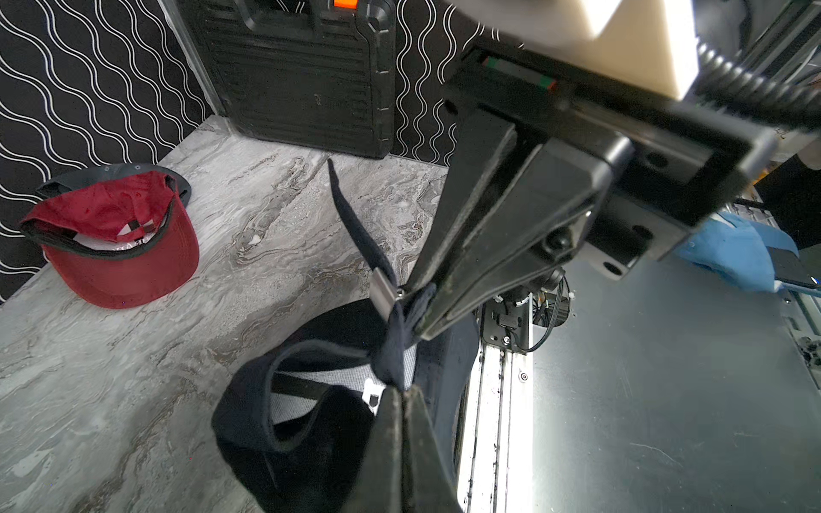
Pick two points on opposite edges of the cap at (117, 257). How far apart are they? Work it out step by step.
Physical size ≈ 21.7 cm
Edges: (91, 185), (135, 306)
Apparent size = √((135 − 91)² + (306 − 185)²) = 129 px
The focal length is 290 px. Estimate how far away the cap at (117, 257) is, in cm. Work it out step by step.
Distance = focal length × physical size / apparent size = 290 × 21.7 / 129 = 48.8 cm
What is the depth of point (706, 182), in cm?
9.0
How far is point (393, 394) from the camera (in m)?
0.088
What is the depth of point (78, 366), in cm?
40.0
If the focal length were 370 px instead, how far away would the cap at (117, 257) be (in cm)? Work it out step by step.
Distance = focal length × physical size / apparent size = 370 × 21.7 / 129 = 62.2 cm
